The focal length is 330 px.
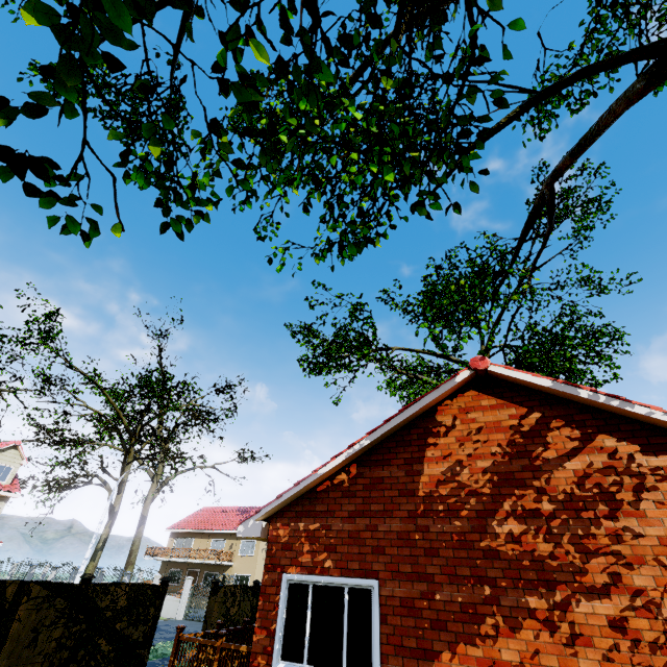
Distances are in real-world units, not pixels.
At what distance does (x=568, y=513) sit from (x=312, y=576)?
4807 millimetres

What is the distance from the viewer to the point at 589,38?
10648 millimetres

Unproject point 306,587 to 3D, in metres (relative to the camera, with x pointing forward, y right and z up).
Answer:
(6.53, -0.52, -4.97)

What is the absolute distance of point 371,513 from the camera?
6809 millimetres

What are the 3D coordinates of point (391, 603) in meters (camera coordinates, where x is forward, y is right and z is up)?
(5.86, 1.02, -4.75)

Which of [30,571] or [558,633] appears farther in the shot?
[30,571]

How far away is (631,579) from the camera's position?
16.2 feet

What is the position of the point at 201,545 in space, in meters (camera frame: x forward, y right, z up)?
(37.97, -15.01, -24.15)

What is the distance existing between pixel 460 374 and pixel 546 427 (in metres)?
1.86

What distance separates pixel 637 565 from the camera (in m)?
4.98

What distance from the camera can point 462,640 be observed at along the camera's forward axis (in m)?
5.25

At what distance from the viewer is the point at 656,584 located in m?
4.81

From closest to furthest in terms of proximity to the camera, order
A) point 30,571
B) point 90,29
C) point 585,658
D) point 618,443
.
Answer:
point 90,29 < point 585,658 < point 618,443 < point 30,571

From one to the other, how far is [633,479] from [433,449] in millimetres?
3244

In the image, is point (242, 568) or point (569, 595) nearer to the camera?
point (569, 595)

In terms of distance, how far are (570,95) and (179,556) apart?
46.8m

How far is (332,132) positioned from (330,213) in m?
1.27

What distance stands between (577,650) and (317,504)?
468 centimetres

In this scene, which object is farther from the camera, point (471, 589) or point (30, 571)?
point (30, 571)

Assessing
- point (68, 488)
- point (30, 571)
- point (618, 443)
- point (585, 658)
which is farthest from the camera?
point (30, 571)

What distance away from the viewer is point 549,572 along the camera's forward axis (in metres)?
5.30

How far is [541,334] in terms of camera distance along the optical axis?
2819 cm

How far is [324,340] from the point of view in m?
39.1
